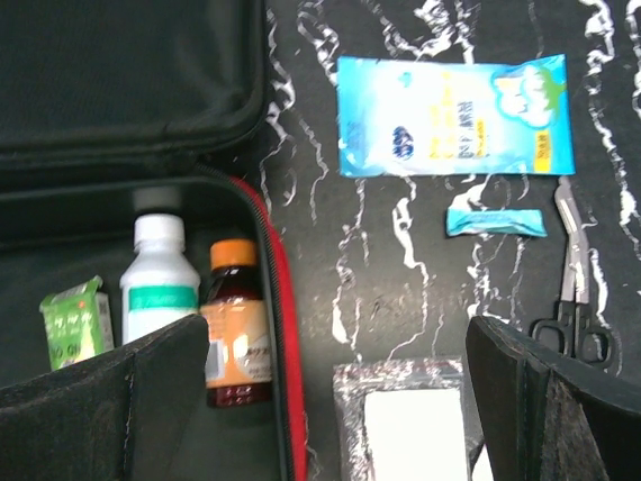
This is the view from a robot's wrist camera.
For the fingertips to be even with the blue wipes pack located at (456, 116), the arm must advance 8.5 inches.
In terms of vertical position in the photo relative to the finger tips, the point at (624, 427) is further down.
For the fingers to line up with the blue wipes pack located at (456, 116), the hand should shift 3.2 inches to the right.
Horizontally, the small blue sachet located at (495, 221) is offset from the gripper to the right.
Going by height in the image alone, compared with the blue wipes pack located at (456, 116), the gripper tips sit lower.
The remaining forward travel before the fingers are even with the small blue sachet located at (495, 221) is 6.0 inches.
